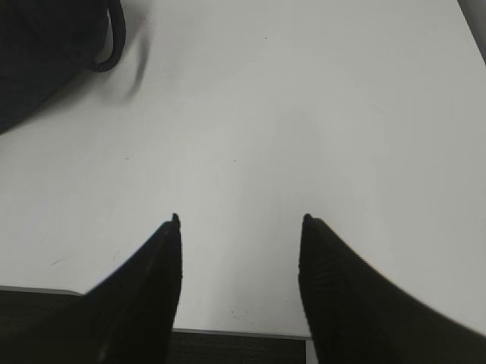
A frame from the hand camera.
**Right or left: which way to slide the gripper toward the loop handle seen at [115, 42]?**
Left.

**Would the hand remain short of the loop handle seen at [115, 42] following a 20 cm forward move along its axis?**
Yep.

